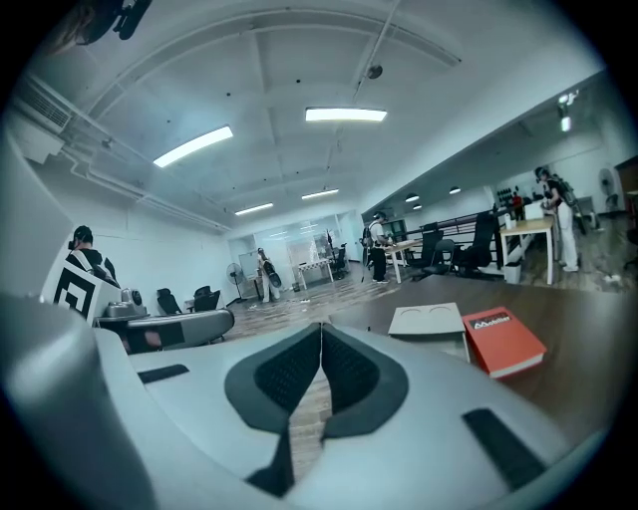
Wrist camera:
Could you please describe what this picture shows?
The picture shows a fisheye view of a large room with ceiling lights, several people, desks and black chairs, with pale gripper jaws bearing dark pads in the foreground and a red item beside a pale box on a dark table.

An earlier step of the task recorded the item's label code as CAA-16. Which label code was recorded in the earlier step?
The code was CAA-16.

The box at (427, 319) — depth? Report lengths in centimeters. Reply in plain English.
The scene depth at the box at (427, 319) is 42cm.

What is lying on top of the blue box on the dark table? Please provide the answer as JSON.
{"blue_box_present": false, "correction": "The box-like items on the dark table are red and white or pale grey, not blue."}

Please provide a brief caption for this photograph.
A wide-angle view past a gripper's jaws shows a dark table and people at work in a bright, open room.

